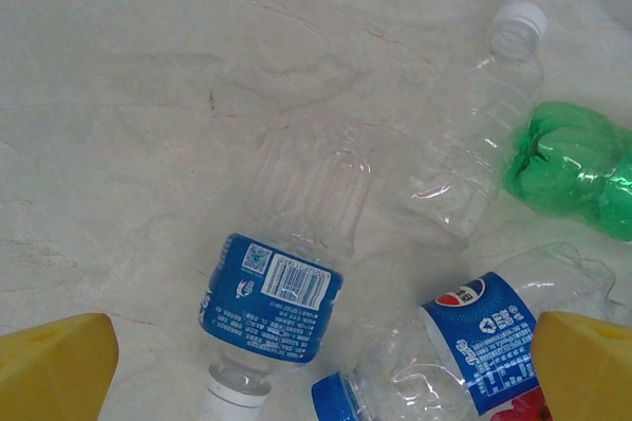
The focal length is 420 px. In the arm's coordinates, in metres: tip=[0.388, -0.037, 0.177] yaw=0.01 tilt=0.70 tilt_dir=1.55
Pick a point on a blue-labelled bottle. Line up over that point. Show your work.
Blue-labelled bottle: pixel (274, 289)
Spot straight below the gripper: (317, 308)
Offset right in the image ≈ -0.019 m
Offset up in the image ≈ 0.009 m
Image right, in the arm's axes = (cos(yaw), sin(yaw)) = (cos(0.01), sin(0.01)) = (1.000, 0.010)
Image up, in the arm's axes = (-sin(yaw), cos(yaw)) = (-0.010, 1.000)
Move = offset right · image right + offset up · image up = -0.019 · (1.000, 0.010) + 0.009 · (-0.010, 1.000) = (-0.019, 0.009) m
Target = tip + move = (0.388, -0.037) + (-0.019, 0.009) = (0.369, -0.028) m
Length of the move = √((-0.019)² + 0.009²) = 0.021 m
Already lined up (within 0.02 m)? 0.021 ≥ 0.02, so no
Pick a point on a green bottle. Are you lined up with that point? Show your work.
Green bottle: pixel (591, 172)
Spot straight below the gripper: (317, 308)
Offset right in the image ≈ 0.137 m
Offset up in the image ≈ 0.064 m
Image right, in the arm's axes = (cos(yaw), sin(yaw)) = (cos(0.01), sin(0.01)) = (1.000, 0.010)
Image up, in the arm's axes = (-sin(yaw), cos(yaw)) = (-0.010, 1.000)
Move = offset right · image right + offset up · image up = 0.137 · (1.000, 0.010) + 0.064 · (-0.010, 1.000) = (0.136, 0.065) m
Target = tip + move = (0.388, -0.037) + (0.136, 0.065) = (0.524, 0.028) m
Length of the move = √(0.136² + 0.065²) = 0.151 m
Lined up (within 0.02 m)? 0.151 ≥ 0.02, so no
